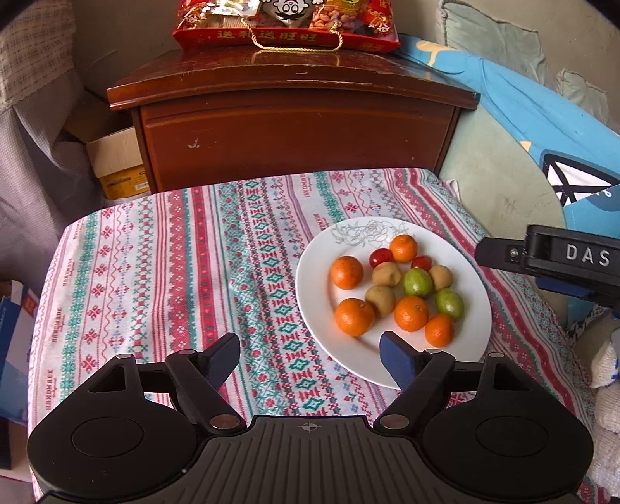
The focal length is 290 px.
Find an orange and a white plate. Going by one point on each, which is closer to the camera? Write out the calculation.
Orange: at (353, 315), depth ≈ 22.8 cm
White plate: at (353, 237), depth ≈ 31.5 cm
Comparison: 22.8 < 31.5
Answer: orange
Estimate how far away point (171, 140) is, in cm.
29.9
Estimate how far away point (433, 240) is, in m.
0.32
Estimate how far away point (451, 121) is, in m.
0.37
